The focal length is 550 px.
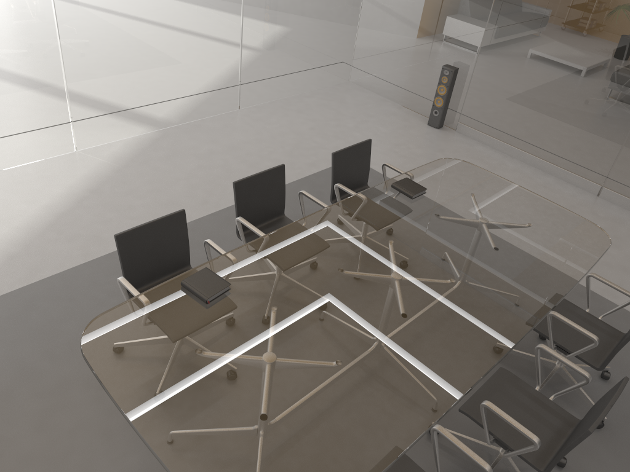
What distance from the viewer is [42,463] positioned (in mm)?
2599

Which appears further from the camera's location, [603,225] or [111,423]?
[603,225]

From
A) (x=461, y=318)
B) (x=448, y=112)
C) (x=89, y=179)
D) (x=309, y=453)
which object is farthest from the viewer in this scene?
(x=448, y=112)

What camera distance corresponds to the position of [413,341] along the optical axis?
2.54 metres

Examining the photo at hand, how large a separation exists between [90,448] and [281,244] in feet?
4.58

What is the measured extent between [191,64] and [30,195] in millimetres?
2018

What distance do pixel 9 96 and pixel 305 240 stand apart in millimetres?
2928

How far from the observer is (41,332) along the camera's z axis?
324 cm

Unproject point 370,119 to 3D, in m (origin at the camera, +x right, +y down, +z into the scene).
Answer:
(0.65, -1.36, 6.36)

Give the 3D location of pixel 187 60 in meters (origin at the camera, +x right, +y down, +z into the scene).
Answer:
(-1.25, -1.72, 5.35)

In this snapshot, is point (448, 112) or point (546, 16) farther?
point (448, 112)

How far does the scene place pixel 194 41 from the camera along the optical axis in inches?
209

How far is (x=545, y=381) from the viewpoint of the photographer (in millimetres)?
3248

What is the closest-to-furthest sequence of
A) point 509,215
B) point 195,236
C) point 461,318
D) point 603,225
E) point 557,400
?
point 461,318 < point 557,400 < point 509,215 < point 195,236 < point 603,225

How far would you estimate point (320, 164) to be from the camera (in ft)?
17.5

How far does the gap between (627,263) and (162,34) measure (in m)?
4.55

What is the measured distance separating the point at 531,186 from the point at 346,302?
3529mm

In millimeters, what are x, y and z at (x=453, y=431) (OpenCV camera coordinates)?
(768, 1081, 3019)

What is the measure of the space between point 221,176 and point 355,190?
1.40 m

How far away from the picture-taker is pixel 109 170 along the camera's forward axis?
4790 millimetres

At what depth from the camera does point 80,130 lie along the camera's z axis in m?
4.92

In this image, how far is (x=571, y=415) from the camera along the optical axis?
267cm

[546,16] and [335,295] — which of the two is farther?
[546,16]
